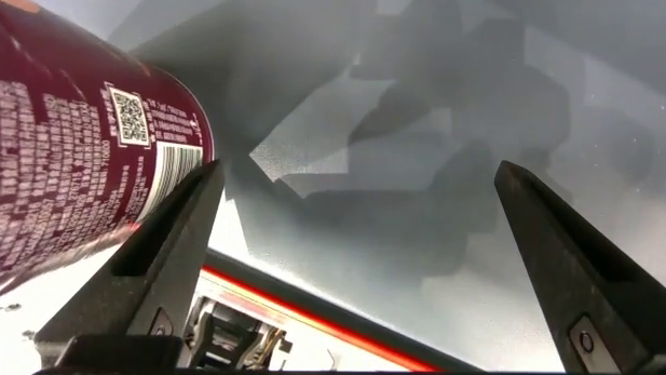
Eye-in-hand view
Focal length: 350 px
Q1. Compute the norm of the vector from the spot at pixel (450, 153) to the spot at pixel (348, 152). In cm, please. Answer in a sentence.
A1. My estimate is 4.2 cm.

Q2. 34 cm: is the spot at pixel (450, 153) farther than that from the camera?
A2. No

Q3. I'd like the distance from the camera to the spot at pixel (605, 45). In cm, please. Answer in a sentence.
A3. It's 13.8 cm away.

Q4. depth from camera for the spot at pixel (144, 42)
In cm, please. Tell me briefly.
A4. Roughly 14.3 cm.

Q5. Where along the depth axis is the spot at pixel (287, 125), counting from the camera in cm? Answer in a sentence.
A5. It's roughly 14.3 cm from the lens.

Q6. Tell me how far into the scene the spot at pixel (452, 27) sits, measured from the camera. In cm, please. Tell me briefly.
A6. Depth: 14.0 cm.

